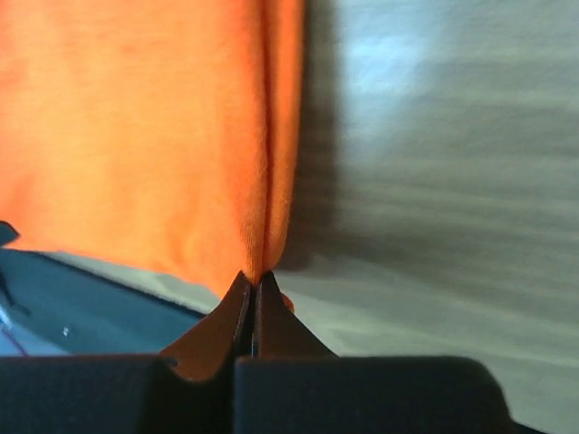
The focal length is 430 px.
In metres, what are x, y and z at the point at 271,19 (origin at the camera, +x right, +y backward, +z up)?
(-0.005, -0.115, 0.053)

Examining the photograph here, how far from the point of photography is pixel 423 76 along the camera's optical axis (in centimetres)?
10.9

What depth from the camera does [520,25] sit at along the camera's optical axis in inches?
3.68

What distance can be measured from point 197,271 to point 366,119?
97mm

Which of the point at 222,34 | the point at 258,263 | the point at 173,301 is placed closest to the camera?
the point at 222,34

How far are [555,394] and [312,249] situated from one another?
93 mm

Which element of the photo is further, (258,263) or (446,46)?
(258,263)

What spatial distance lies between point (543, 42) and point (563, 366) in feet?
0.323

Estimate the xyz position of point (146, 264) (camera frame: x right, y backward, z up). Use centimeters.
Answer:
(-6.7, -20.1, -2.2)

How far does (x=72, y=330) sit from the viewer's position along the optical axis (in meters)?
0.355

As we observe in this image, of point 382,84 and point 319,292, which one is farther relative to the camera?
point 319,292

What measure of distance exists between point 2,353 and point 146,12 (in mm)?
560

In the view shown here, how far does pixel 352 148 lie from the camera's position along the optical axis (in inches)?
5.11

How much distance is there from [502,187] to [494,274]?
0.097 feet

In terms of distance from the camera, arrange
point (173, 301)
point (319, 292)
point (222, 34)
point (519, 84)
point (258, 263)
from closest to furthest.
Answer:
point (519, 84)
point (222, 34)
point (258, 263)
point (319, 292)
point (173, 301)

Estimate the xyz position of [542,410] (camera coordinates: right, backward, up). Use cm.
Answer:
(8.7, -14.9, -6.6)

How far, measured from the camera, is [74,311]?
32.9cm

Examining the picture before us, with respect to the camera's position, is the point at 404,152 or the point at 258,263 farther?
the point at 258,263

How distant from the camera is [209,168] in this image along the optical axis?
150mm

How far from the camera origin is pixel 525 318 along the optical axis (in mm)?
132

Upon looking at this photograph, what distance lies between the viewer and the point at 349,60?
116 mm

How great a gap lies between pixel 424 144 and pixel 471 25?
0.102 feet

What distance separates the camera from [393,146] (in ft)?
0.403
